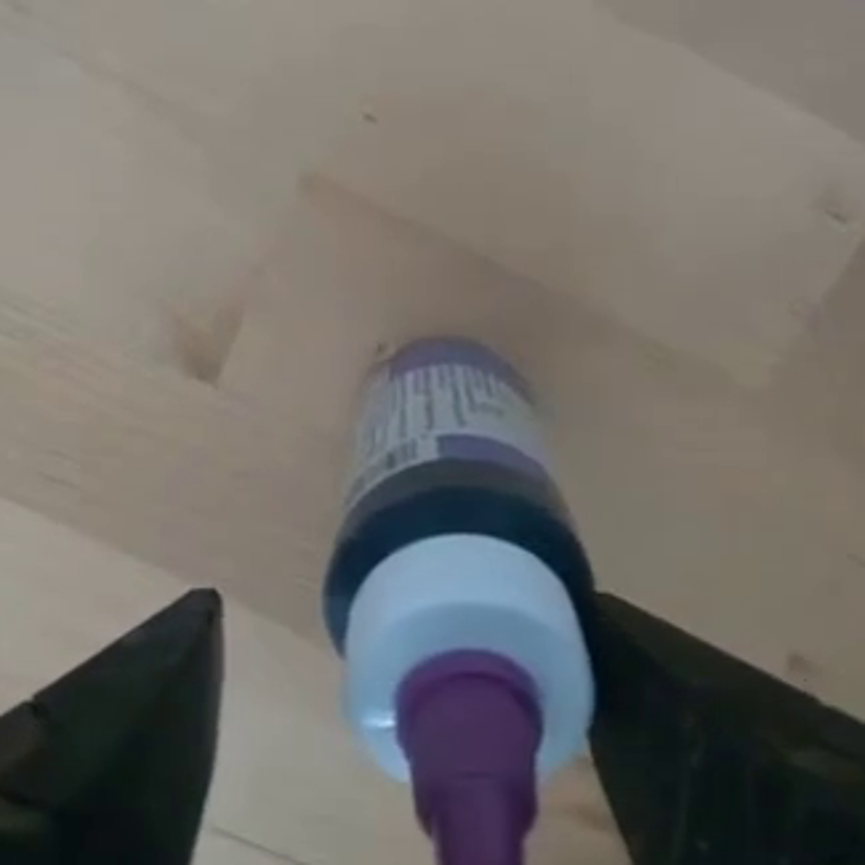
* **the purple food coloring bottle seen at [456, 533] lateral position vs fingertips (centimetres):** right 0.3
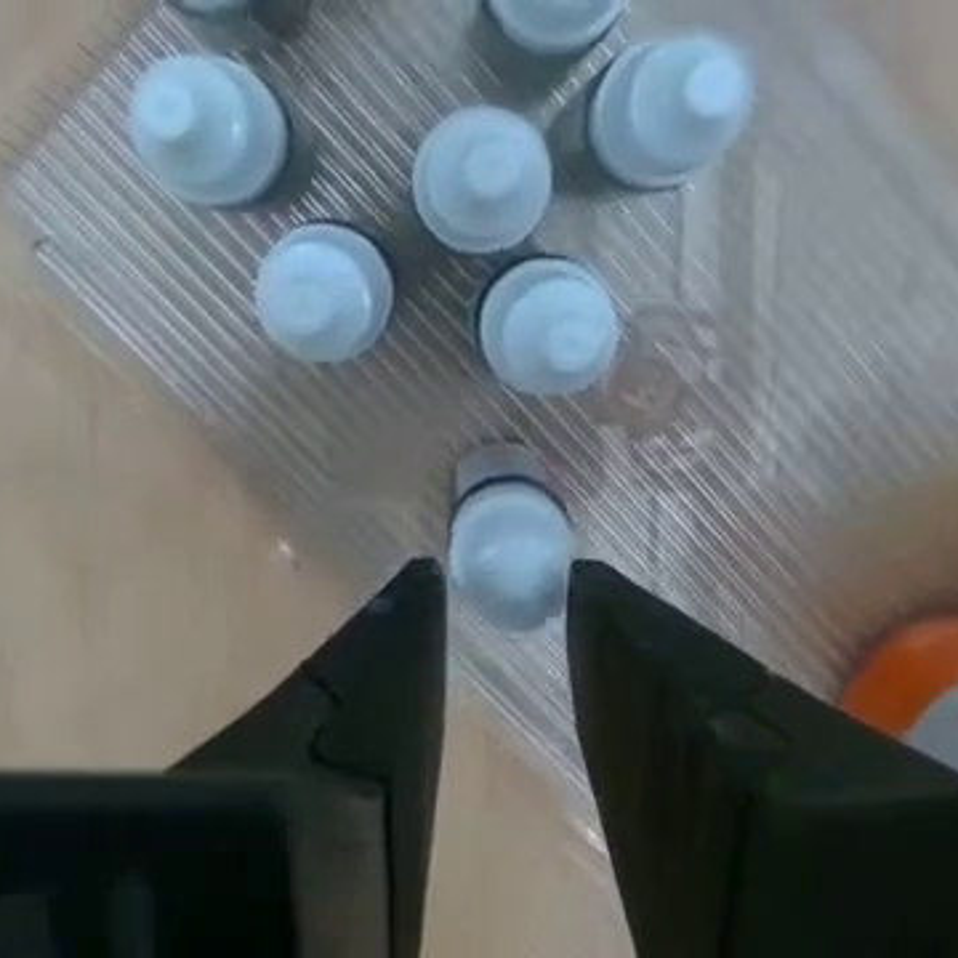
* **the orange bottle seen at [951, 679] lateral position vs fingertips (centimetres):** right 7.5
